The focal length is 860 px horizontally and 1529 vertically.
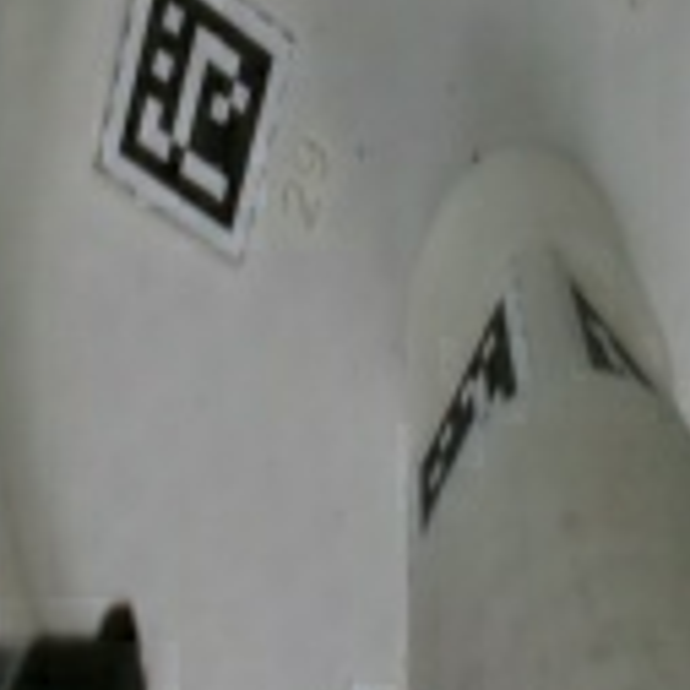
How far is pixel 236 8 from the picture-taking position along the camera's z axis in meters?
0.15

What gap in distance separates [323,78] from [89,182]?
4.1 centimetres

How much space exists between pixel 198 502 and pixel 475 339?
0.07 meters

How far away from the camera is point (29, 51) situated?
0.14m

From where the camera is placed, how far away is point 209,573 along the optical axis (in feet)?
0.56

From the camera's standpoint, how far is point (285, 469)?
0.544ft

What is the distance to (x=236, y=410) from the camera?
0.16 meters

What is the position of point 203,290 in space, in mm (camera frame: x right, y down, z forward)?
(-25, -6, 158)

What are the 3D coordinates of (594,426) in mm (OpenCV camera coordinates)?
(28, 5, 94)

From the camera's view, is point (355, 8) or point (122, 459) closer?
point (355, 8)

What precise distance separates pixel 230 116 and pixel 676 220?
8.1 centimetres

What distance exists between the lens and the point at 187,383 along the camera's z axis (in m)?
0.16

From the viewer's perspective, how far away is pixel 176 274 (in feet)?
0.52

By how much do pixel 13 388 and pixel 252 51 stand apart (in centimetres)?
5.5

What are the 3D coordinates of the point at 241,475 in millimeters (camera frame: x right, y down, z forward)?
(-19, 14, 166)

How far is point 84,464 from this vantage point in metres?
0.17

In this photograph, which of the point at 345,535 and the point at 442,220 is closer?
the point at 442,220

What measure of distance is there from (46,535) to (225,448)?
0.03 meters

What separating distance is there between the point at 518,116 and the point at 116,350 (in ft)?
0.25

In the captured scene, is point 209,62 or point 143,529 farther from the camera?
point 143,529

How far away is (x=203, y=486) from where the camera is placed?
0.17m
